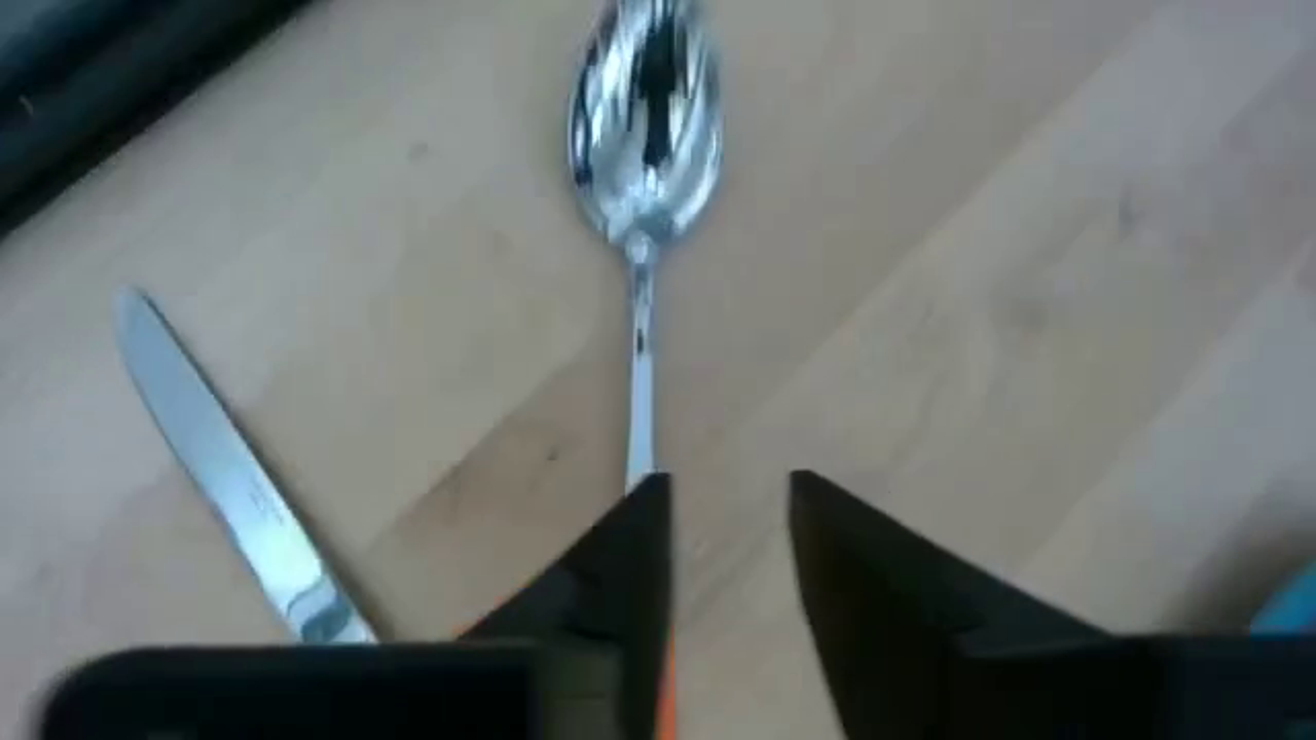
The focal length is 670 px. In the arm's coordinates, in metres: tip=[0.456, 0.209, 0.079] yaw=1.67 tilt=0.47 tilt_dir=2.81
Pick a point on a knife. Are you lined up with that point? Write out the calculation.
Knife: pixel (313, 605)
Where the gripper would land: (640, 466)
Error right in the image ≈ -0.085 m
Error up in the image ≈ -0.035 m
Image right, in the arm's axes = (cos(yaw), sin(yaw)) = (cos(1.67), sin(1.67)) = (-0.099, 0.995)
Image up, in the arm's axes = (-sin(yaw), cos(yaw)) = (-0.995, -0.099)
Move = error right · image right + error up · image up = -0.085 · (-0.099, 0.995) + (-0.035) · (-0.995, -0.099) = (0.043, -0.081) m
Target = tip + move = (0.456, 0.209) + (0.043, -0.081) = (0.499, 0.128) m
Length of the move = √(0.043² + (-0.081)²) = 0.092 m
Lined up (within 0.02 m)? 0.092 ≥ 0.02, so no
